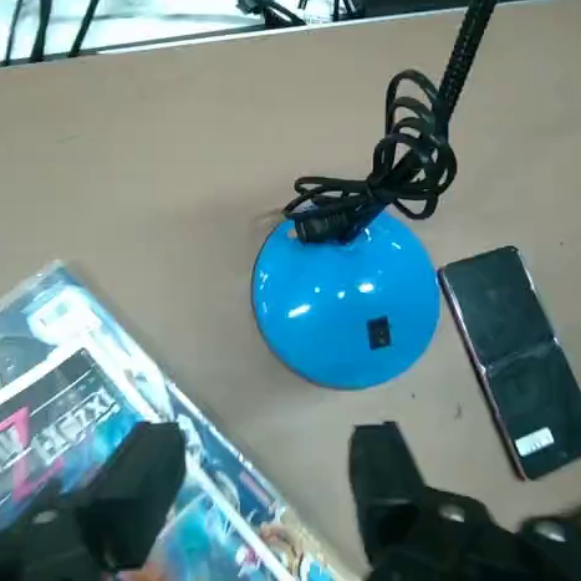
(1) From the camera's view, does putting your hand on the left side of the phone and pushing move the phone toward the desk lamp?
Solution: no
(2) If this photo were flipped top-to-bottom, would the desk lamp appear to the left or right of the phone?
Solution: left
